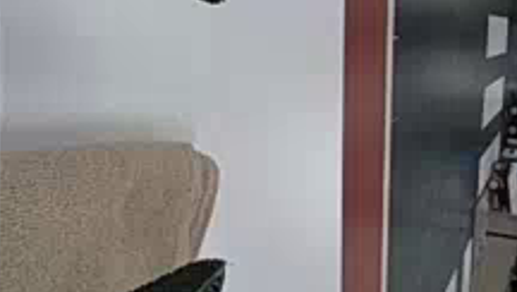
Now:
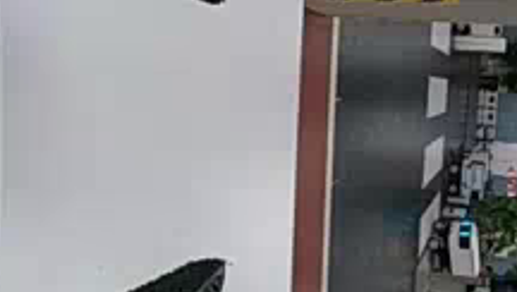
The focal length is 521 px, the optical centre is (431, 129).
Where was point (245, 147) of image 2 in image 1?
[290, 58]
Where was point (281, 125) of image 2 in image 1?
[326, 39]
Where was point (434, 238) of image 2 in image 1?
[493, 178]
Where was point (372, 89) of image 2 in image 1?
[429, 29]
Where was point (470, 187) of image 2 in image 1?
out of view
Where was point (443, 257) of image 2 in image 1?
[503, 197]
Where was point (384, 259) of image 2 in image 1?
[443, 198]
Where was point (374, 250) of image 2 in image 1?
[434, 188]
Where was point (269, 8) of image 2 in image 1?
out of view
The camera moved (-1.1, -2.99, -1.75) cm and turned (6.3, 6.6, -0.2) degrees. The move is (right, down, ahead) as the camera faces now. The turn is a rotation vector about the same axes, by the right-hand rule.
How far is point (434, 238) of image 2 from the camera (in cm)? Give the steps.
Same point in image 1: (493, 178)
Lens distortion: small
With the camera's turn undone = (493, 178) rotated by (-6.3, -6.6, 0.2) degrees = (433, 236)
Disparity in y = 236 - 238 = -2 px, too small to triangulate
Depth ≈ 773.0 cm
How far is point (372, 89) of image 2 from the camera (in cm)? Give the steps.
Same point in image 1: (429, 29)
Lens distortion: small
With the camera's turn undone = (429, 29) rotated by (-6.3, -6.6, 0.2) degrees = (369, 87)
Disparity in x = 369 - 372 = -3 px, too small to triangulate
Depth ≈ 413.7 cm
